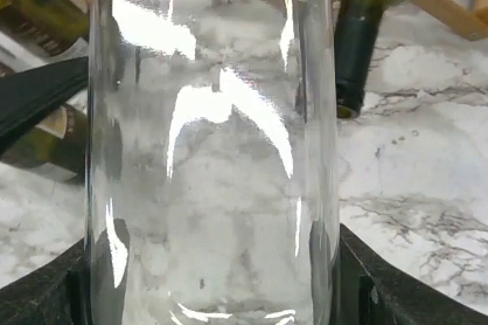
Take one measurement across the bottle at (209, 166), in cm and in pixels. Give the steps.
Real span ≈ 5.7 cm
Opposite edges: (88, 166), (333, 166)
Span in pixels = 333 - 88 = 245 px
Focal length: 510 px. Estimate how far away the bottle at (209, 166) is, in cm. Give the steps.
Depth = focal length * real span / span in pixels = 510 * 5.7 / 245 = 11.9 cm
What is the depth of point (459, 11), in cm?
41.9
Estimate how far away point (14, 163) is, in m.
0.439
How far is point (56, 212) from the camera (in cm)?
52.5
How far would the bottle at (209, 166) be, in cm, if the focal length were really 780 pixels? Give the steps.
Depth = focal length * real span / span in pixels = 780 * 5.7 / 245 = 18.1 cm
